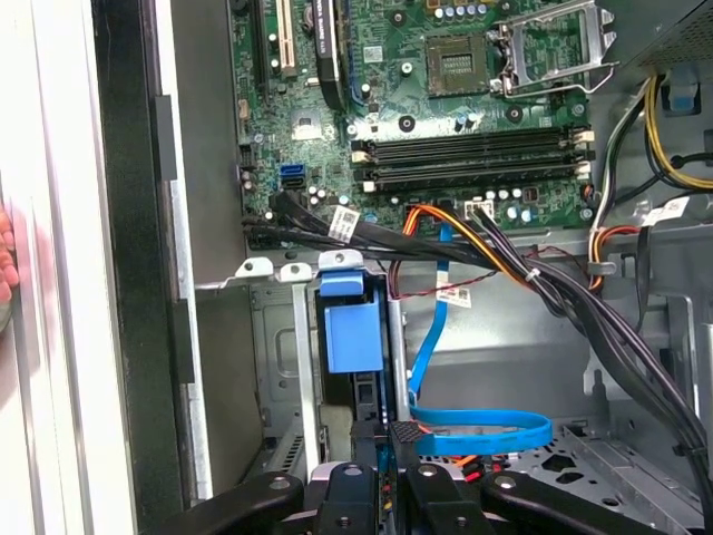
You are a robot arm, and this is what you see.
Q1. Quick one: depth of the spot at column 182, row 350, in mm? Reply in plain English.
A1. Roughly 164 mm from the viewpoint.

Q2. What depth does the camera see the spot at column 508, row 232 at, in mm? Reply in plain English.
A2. It's about 308 mm away.

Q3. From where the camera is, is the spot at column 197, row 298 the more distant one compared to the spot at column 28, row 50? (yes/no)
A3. No

